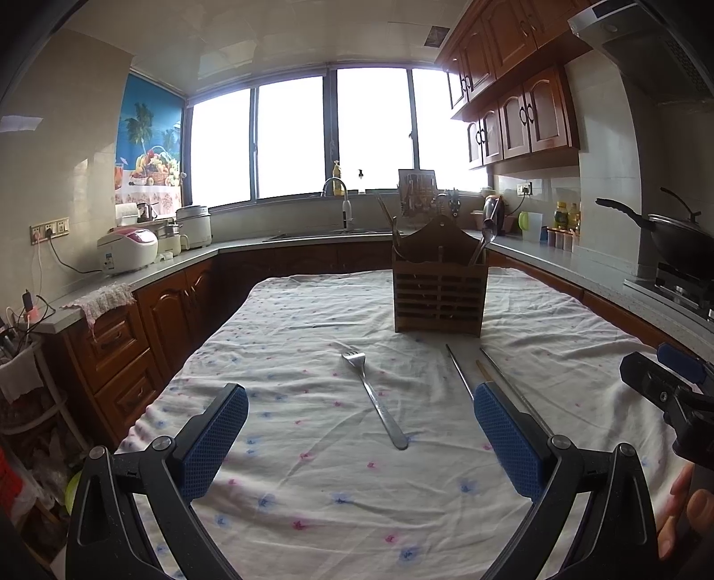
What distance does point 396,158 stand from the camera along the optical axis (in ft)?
6.628

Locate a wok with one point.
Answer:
(674, 237)

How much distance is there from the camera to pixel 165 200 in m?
1.683

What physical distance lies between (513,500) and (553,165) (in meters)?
1.671

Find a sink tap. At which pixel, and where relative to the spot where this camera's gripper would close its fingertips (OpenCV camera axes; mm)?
(346,213), offset (-105, -678, 1728)

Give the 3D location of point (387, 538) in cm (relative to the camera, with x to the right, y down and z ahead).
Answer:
(1.9, 16.8, 14.6)

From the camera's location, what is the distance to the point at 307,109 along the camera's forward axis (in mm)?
1838

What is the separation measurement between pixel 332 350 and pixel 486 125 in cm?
196.1

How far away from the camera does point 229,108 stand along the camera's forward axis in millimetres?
1757

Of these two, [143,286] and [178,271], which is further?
[178,271]

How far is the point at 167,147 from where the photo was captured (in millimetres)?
1564

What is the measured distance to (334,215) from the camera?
196.5 cm

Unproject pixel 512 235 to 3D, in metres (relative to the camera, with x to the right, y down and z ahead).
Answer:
(1.007, -0.468, 1.606)

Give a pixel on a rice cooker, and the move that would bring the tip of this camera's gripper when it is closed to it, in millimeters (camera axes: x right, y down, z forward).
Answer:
[127,250], offset (-1151, -309, 847)

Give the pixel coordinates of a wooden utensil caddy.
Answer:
(440, 290)

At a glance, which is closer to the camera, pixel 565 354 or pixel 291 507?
pixel 291 507

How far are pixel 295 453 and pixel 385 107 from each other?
2.433 metres

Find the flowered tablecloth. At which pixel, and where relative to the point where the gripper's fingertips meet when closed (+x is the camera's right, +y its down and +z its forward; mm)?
(313, 491), offset (-40, 120, 59)

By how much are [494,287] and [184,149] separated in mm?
2607

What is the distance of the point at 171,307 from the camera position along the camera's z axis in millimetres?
1084

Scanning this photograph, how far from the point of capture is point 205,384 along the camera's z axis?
327 millimetres

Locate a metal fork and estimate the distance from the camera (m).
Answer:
[374,397], 0.307 m

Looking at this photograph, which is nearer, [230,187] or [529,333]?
[529,333]
